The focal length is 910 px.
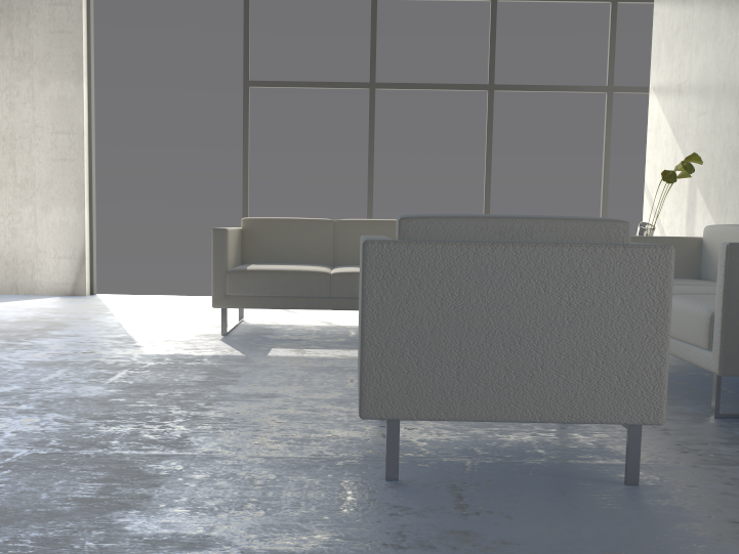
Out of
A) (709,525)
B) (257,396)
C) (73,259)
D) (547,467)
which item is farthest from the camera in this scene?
(73,259)

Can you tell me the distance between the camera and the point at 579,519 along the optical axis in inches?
77.5

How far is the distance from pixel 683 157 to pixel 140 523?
4770 mm

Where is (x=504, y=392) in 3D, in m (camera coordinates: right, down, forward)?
(0.33, 0.28, 2.21)

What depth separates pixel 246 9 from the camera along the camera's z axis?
7.40 meters

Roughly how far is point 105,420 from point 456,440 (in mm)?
1102

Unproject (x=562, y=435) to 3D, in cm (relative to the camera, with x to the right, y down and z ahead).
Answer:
(59, 48, 277)

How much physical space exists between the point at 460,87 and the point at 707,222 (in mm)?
2737

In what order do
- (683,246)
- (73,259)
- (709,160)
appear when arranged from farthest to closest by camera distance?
(73,259) > (709,160) > (683,246)

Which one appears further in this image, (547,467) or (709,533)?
(547,467)

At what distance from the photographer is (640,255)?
219 cm

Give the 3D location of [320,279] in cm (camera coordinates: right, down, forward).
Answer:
(-27, 1, 498)

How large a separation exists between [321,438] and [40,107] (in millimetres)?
5542

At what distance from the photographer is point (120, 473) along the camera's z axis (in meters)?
2.23

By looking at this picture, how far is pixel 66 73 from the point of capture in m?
7.24

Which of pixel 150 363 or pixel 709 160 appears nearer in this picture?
pixel 150 363

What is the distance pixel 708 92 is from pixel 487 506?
160 inches

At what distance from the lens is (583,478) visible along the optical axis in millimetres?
2294

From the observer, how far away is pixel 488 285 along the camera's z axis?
2.19 m

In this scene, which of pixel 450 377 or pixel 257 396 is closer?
pixel 450 377

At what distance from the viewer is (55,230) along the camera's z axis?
731cm

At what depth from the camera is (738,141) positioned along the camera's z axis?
4.95 meters

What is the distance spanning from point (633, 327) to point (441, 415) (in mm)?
508
